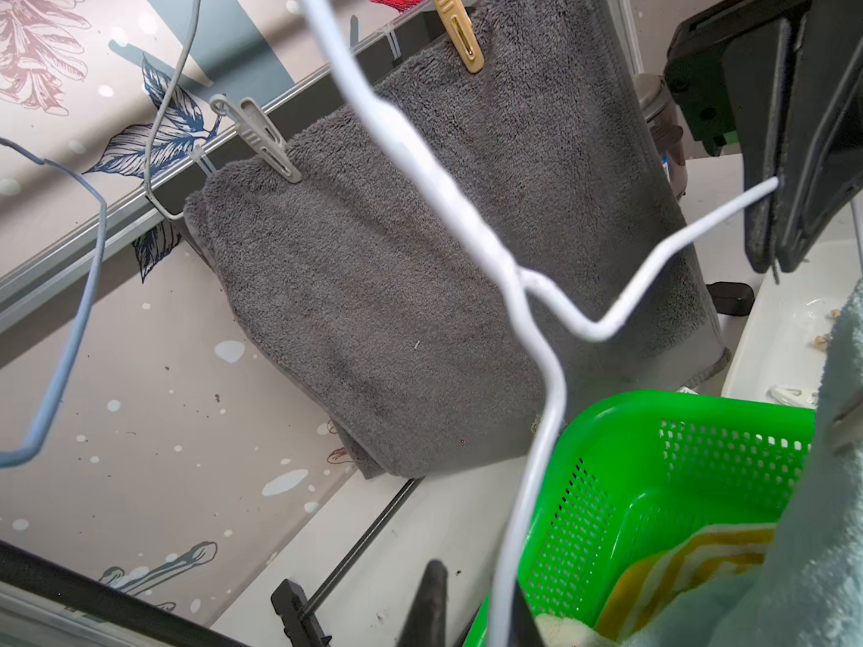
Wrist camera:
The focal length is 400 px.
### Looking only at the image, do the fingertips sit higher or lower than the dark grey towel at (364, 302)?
The fingertips are lower in the image.

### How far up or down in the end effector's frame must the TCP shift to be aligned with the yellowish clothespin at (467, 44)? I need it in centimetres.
You'd move 13.6cm up.

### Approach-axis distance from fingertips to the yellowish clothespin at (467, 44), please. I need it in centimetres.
Estimated 26.2cm.

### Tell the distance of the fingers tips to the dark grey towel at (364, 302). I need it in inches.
Around 12.3in to the dark grey towel at (364, 302).

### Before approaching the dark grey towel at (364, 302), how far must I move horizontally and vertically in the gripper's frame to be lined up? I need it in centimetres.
Shift 9.6cm left and 4.7cm down.

